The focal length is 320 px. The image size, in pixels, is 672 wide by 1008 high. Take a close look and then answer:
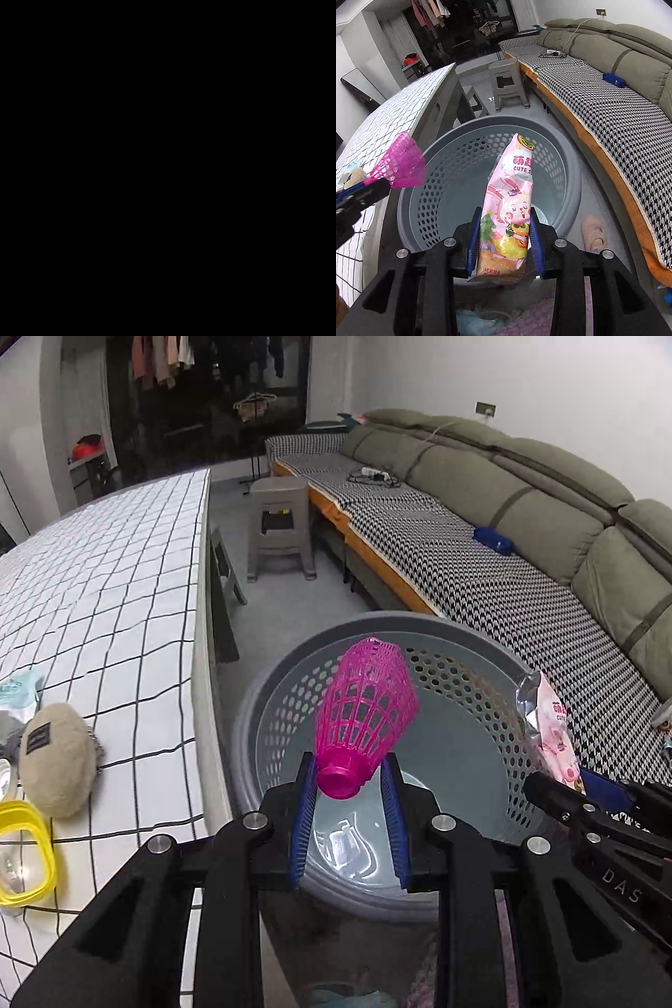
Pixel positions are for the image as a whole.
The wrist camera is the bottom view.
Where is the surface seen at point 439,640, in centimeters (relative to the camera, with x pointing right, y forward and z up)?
(10.2, 30.2, 3.2)

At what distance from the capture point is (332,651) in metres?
0.298

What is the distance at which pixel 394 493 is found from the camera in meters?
1.405

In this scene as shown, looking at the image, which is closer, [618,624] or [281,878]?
[281,878]

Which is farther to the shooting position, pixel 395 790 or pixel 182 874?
pixel 395 790

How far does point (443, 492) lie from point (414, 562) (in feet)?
2.516

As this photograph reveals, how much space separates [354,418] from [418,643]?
310.4 cm

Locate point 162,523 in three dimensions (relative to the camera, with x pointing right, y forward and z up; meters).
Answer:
(-0.289, 0.428, 0.248)

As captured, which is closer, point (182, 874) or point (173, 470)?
point (182, 874)

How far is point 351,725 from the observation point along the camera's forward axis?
4.68 inches

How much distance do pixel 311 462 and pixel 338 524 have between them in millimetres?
1150

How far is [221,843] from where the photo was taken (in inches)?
2.61

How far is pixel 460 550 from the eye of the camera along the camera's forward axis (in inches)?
38.55

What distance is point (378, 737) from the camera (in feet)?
0.393

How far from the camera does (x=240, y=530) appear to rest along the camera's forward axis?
205.7cm

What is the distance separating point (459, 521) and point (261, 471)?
279.4 centimetres

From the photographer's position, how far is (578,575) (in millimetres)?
887
